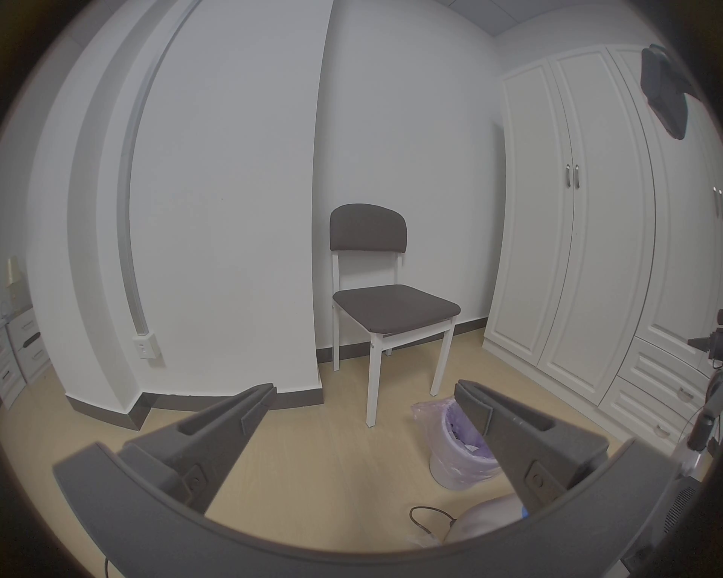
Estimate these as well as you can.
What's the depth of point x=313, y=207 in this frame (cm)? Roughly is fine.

I'd estimate 79 cm.

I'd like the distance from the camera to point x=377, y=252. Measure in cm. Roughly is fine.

That's 95 cm.

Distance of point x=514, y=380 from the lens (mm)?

Somewhere near 813 mm.

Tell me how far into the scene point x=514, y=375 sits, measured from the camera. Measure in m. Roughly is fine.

Estimated at 0.85 m.

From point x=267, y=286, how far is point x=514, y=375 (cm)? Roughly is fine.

That's roughly 127 cm.

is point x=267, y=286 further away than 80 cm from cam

No.

